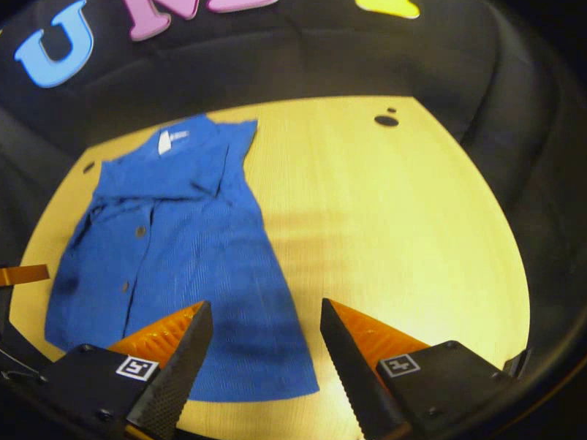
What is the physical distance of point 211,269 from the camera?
0.271 metres

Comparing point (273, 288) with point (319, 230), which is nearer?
point (273, 288)

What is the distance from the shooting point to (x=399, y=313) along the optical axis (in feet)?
0.753

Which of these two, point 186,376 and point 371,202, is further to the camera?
point 371,202

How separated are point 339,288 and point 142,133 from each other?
718 millimetres

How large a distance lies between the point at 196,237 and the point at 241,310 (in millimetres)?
133

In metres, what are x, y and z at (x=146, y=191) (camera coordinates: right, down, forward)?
(-0.264, -0.057, 0.359)

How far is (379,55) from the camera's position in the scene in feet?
1.304

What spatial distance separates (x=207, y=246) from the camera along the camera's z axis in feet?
0.957

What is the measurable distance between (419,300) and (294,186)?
0.259 metres

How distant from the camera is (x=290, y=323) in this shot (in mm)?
230

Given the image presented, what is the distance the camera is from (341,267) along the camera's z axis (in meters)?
0.274

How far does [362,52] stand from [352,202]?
42.6 cm

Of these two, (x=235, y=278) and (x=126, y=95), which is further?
(x=126, y=95)

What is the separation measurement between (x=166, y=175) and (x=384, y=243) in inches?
15.65

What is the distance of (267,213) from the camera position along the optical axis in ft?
1.095

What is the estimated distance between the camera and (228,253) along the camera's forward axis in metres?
0.284

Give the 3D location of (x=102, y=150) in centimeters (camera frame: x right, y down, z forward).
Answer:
(-63.5, -26.9, 55.6)

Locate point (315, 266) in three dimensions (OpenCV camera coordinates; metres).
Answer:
(0.028, 0.064, 0.278)

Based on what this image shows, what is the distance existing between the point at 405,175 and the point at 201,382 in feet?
1.441

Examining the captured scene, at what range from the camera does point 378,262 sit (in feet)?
0.892

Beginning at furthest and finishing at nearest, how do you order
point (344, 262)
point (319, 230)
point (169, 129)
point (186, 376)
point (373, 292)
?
point (169, 129)
point (319, 230)
point (344, 262)
point (373, 292)
point (186, 376)

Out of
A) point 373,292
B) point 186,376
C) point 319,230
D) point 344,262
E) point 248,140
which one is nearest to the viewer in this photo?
point 186,376
